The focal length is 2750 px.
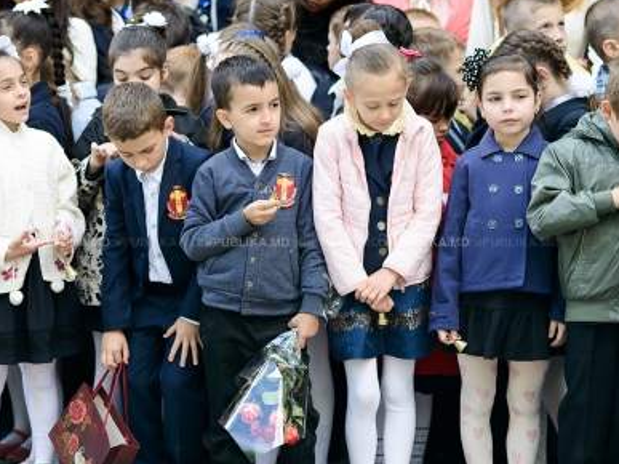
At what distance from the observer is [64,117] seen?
493 inches

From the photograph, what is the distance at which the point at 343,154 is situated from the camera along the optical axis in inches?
423

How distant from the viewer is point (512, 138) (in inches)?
419

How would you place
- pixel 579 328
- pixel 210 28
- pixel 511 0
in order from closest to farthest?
pixel 579 328 → pixel 511 0 → pixel 210 28

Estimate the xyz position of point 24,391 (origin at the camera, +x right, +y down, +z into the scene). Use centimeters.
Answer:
(-125, 70, 1209)

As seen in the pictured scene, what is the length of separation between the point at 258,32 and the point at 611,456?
2851 millimetres

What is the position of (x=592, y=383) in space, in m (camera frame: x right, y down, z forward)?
(1.06, 0.56, 10.28)

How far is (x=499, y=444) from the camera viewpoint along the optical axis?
1196 centimetres

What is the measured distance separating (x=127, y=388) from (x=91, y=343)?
127 centimetres

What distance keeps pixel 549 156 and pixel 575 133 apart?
156mm

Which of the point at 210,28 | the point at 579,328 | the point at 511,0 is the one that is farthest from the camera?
the point at 210,28

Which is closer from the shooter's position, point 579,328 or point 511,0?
point 579,328

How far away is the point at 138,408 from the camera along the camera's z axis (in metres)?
11.4

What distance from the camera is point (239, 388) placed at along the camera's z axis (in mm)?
10675

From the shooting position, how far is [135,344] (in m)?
11.4

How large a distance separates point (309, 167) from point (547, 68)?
3.50 ft

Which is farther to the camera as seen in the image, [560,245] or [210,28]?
[210,28]

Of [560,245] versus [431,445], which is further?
[431,445]

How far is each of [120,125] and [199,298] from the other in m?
0.80

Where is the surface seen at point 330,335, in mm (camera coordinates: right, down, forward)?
(82, 406, 10838)

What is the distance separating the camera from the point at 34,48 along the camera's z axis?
12.4 metres

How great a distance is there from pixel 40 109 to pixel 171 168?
1285mm

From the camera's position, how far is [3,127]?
11501mm
